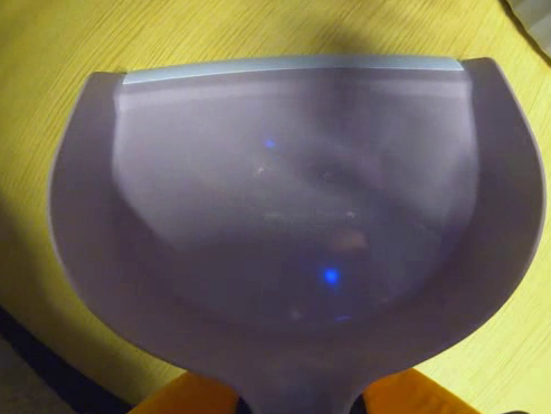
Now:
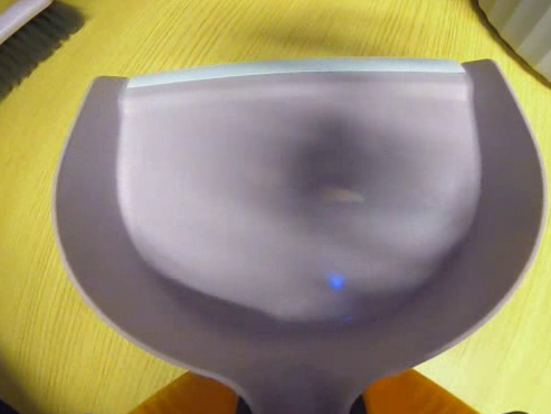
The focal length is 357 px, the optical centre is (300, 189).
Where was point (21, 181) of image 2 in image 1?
[26, 61]
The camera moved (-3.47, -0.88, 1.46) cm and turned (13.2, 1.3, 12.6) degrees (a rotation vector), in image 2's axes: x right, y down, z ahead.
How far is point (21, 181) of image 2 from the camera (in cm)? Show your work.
Match in image 1: (26, 61)
Lens distortion: too large to triangulate
Depth ≈ 18.4 cm
